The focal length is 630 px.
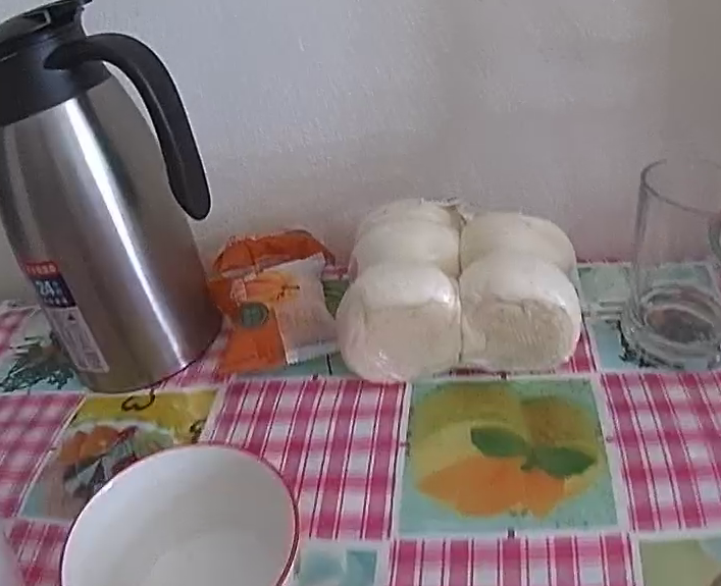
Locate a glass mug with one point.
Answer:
(693,251)

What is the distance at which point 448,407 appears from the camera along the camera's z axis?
14.48 inches

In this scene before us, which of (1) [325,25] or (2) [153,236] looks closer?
(2) [153,236]

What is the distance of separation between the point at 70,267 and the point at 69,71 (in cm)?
12.9

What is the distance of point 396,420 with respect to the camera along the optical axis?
365mm

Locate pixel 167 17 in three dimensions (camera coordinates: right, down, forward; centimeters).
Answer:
(-14.9, -22.7, 45.3)

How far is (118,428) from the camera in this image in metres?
0.403

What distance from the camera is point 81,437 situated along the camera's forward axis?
0.400 meters

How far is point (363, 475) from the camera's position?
0.335 m

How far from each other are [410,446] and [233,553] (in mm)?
117

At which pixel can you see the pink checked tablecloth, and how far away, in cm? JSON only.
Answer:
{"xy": [693, 432], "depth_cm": 32.0}

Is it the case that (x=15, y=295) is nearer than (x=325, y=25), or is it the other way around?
(x=325, y=25)

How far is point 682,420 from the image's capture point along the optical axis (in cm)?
33.0

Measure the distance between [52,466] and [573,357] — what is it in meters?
0.360

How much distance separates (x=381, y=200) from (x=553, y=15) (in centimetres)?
20.8

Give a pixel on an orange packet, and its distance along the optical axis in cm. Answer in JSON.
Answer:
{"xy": [273, 299], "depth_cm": 42.2}

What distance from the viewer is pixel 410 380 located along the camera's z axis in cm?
39.6

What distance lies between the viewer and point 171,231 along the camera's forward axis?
424 mm

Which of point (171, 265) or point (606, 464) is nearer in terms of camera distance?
point (606, 464)

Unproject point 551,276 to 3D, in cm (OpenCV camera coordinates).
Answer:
(11.1, -1.2, 35.6)
